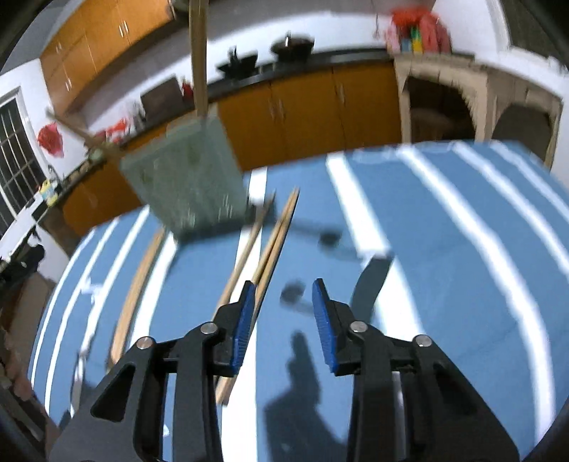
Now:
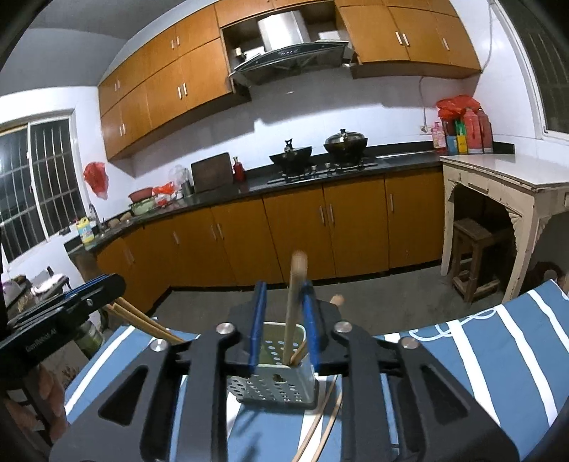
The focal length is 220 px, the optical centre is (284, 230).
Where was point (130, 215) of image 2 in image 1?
[88, 163]
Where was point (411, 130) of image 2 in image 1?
[364, 38]
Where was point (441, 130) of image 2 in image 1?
[395, 36]
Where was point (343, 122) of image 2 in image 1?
[289, 30]
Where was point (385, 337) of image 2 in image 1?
[325, 162]
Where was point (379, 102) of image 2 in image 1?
[328, 8]
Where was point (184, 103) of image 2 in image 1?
[126, 39]
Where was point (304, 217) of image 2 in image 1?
[254, 116]
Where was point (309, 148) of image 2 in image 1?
[255, 55]
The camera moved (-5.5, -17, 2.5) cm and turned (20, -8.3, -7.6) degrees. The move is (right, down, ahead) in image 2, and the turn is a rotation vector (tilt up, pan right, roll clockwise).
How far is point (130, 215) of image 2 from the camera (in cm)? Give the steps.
Same point in image 1: (88, 163)
Lens distortion: too large to triangulate
Depth ≈ 197.7 cm
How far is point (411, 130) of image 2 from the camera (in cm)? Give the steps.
Same point in image 1: (364, 38)
Lens distortion: too large to triangulate
Depth ≈ 148.0 cm
